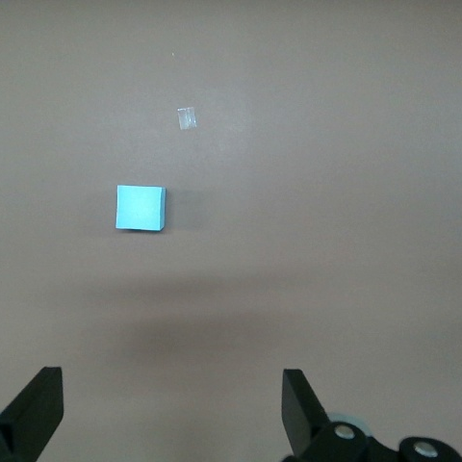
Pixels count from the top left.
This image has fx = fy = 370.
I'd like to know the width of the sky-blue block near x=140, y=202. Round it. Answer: 7 cm
